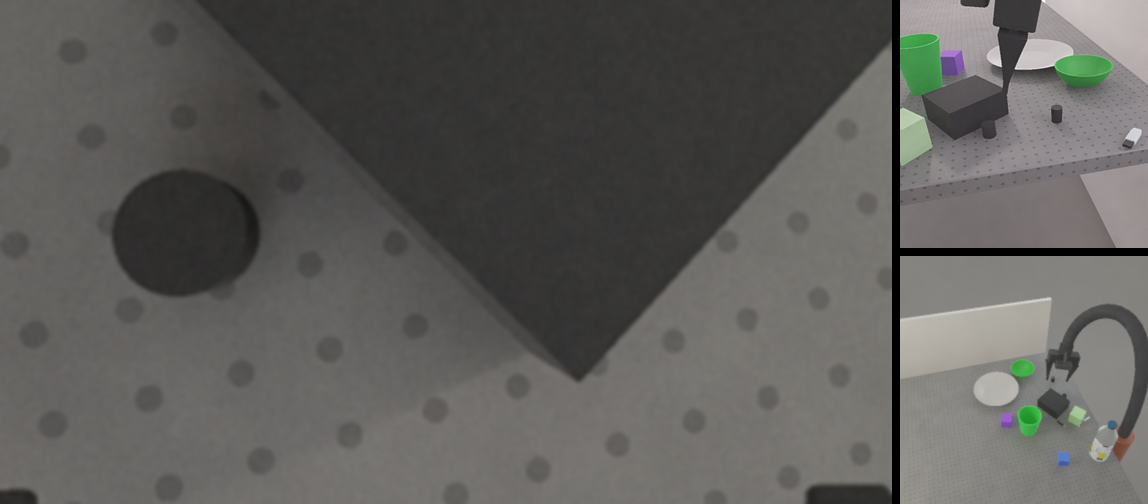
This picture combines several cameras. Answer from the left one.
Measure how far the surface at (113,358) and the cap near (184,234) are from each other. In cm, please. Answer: 3.4 cm
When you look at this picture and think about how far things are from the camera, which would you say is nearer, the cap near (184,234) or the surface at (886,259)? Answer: The cap near (184,234)
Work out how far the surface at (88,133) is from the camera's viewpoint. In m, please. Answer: 0.187 m
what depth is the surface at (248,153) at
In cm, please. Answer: 18.9 cm
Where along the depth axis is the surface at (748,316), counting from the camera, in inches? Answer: 7.7 in
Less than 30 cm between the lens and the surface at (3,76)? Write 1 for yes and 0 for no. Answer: 1
